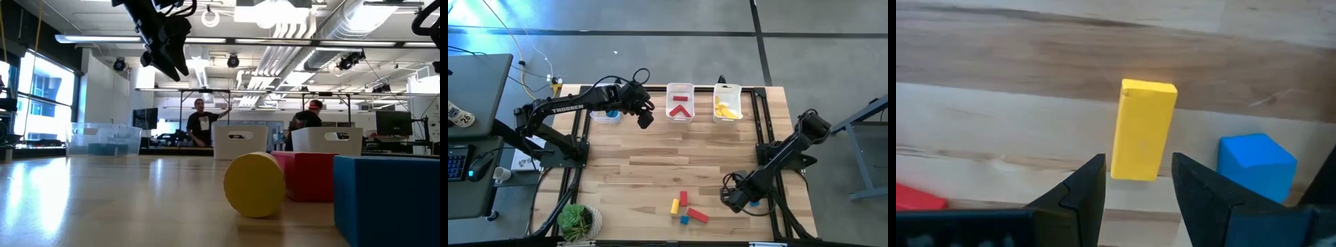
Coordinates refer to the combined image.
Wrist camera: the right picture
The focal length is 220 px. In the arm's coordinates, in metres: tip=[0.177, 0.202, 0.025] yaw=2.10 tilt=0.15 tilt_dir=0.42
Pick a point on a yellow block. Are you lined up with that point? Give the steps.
Yellow block: at (1141, 130)
Going straight down, the gripper lands at: (1139, 139)
Error right in the picture ≈ 0.001 m
Error up in the picture ≈ 0.006 m
Picture right, in the arm's axes = (cos(yaw), sin(yaw)) = (cos(2.10), sin(2.10)) = (-0.505, 0.863)
Picture up, in the arm's axes = (-sin(yaw), cos(yaw)) = (-0.863, -0.505)
Move = error right × picture right + error up × picture up = 0.001 × (-0.505, 0.863) + 0.006 × (-0.863, -0.505) = (-0.006, -0.002) m
New position = tip + move = (0.177, 0.202) + (-0.006, -0.002) = (0.171, 0.200) m
Distance to move = √((-0.006)² + (-0.002)²) = 0.006 m
Lined up (within 0.02 m)? 0.006 < 0.02, so yes
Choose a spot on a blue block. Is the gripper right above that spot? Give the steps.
Blue block: at (1257, 165)
Going straight down, the gripper lands at: (1139, 139)
Error right in the picture ≈ 0.063 m
Error up in the picture ≈ -0.008 m
Picture right, in the arm's axes = (cos(yaw), sin(yaw)) = (cos(2.10), sin(2.10)) = (-0.505, 0.863)
Picture up, in the arm's axes = (-sin(yaw), cos(yaw)) = (-0.863, -0.505)
Move = error right × picture right + error up × picture up = 0.063 × (-0.505, 0.863) + (-0.008) × (-0.863, -0.505) = (-0.025, 0.058) m
New position = tip + move = (0.177, 0.202) + (-0.025, 0.058) = (0.152, 0.260) m
Distance to move = √((-0.025)² + 0.058²) = 0.063 m
Lined up (within 0.02 m)? 0.063 ≥ 0.02, so no
